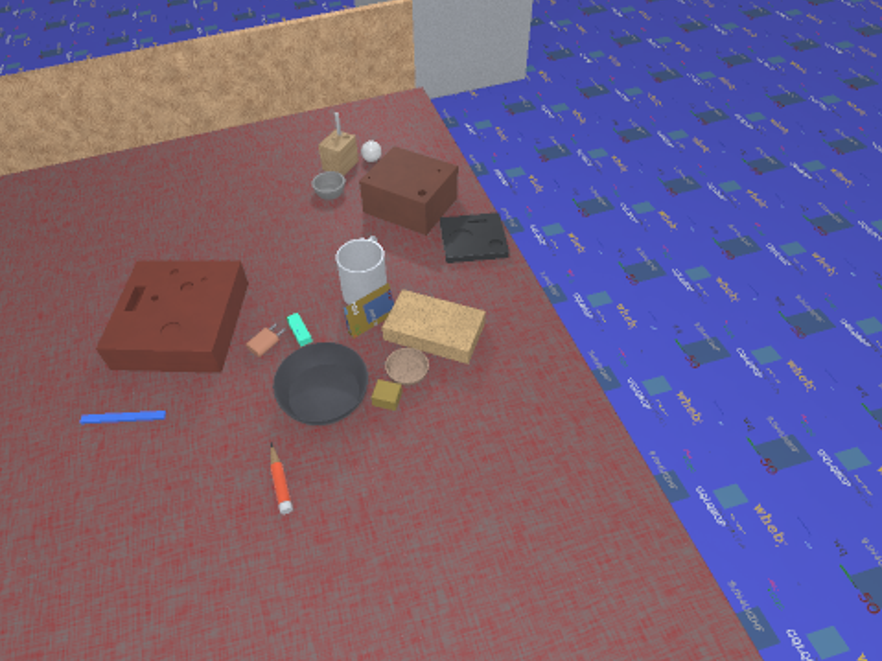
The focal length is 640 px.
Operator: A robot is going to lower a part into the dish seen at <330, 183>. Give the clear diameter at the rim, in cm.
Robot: 6 centimeters.
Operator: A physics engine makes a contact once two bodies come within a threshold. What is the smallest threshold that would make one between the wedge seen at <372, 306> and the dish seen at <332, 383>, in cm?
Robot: 5 centimeters.
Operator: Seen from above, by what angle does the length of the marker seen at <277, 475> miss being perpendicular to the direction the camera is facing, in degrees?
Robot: 69 degrees.
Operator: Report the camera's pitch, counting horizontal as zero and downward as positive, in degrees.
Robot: 51 degrees.
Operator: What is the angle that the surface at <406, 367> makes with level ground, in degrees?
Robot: 1 degree.
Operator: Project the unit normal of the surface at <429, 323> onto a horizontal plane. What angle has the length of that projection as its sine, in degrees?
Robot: 0 degrees.
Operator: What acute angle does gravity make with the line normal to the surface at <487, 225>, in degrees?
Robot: 1 degree.
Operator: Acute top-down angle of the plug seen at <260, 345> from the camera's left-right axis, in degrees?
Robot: 53 degrees.
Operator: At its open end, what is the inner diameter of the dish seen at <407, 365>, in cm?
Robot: 6 centimeters.
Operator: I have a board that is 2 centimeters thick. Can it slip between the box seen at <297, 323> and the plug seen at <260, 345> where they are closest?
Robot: No.
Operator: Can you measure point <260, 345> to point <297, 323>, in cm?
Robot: 7 centimeters.
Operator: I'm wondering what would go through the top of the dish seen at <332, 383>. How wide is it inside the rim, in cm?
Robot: 14 centimeters.
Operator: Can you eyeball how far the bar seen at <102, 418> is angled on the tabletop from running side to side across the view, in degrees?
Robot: 4 degrees.
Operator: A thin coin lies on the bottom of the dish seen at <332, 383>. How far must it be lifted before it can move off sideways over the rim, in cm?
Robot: 4 centimeters.
